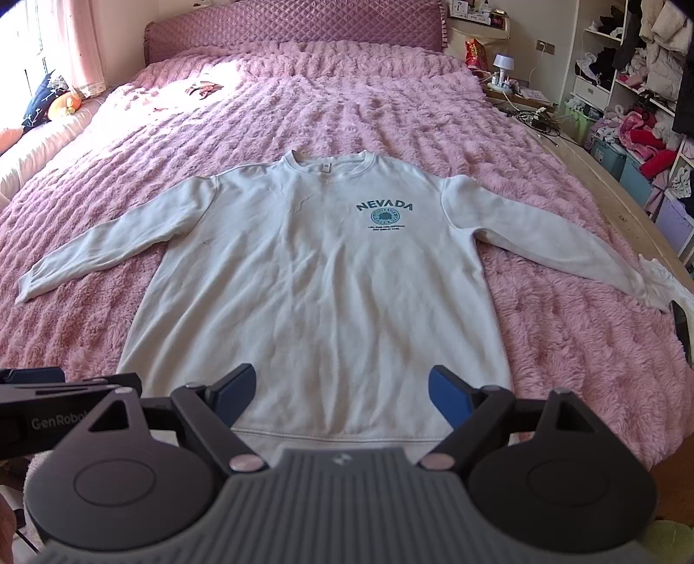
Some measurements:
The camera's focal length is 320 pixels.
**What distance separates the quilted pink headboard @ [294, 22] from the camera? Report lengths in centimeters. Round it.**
153 cm

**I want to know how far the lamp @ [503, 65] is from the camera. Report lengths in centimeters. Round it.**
122 cm

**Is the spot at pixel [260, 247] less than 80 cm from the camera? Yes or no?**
yes

